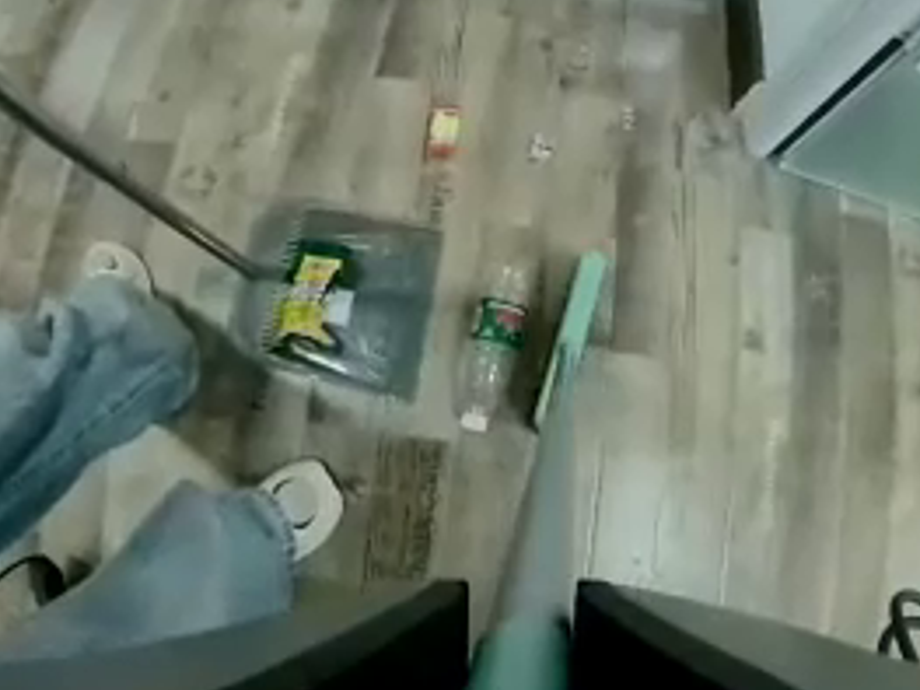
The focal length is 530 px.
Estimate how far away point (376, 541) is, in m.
0.722
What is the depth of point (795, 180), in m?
0.893
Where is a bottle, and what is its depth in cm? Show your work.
Pixel: (498, 323)
Edge pixels: (475, 428), (513, 253)
Size in pixels = √((513 - 475)² + (428 - 253)²) = 179 px
Actual size ≈ 27.1 cm
Distance = focal length · actual size / size in pixels = 530 · 27.1 / 179 = 80.2 cm
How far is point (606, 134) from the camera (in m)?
0.865
